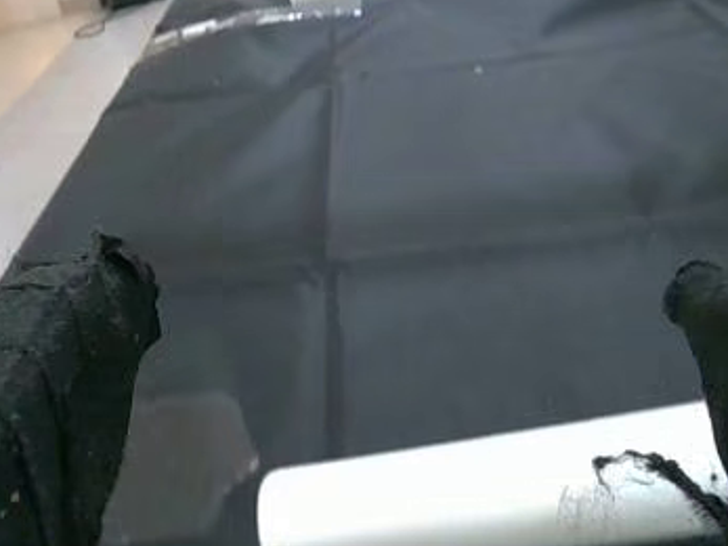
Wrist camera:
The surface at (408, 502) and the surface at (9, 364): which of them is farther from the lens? The surface at (408, 502) is the more distant one.
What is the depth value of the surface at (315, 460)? About 26.4cm from the camera.
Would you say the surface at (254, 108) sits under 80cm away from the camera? Yes
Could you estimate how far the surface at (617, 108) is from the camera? About 43.4cm.
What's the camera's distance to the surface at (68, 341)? The surface at (68, 341) sits about 7.8cm away.
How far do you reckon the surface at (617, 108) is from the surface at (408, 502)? It comes to 29.2cm.
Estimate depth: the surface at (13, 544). It's about 7.0cm away.
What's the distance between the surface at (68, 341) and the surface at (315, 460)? Approximately 19.4cm.
